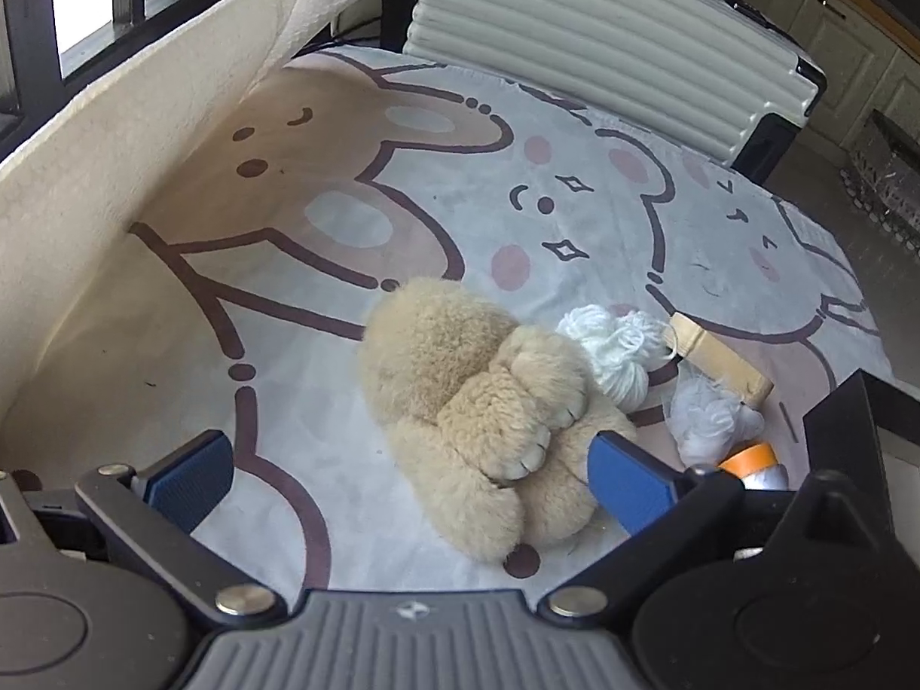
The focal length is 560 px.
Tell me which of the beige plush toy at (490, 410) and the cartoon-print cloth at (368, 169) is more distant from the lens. the cartoon-print cloth
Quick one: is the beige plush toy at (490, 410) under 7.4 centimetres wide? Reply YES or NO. NO
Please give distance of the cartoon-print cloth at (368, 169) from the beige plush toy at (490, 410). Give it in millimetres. approximately 261 millimetres
